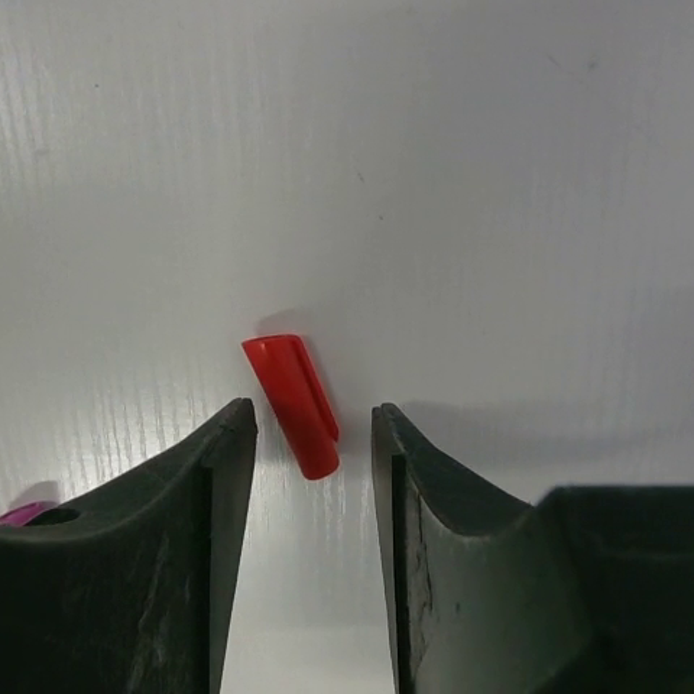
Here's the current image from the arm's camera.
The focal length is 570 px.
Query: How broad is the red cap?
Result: Around 1.4 cm
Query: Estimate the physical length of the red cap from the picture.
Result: Around 4.2 cm
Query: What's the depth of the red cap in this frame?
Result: Around 14.7 cm
